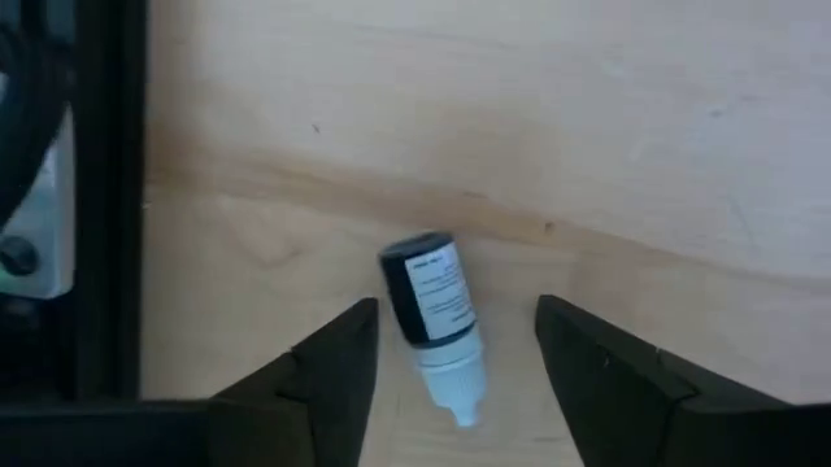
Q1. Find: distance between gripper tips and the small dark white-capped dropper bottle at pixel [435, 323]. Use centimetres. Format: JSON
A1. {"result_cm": 1.8}

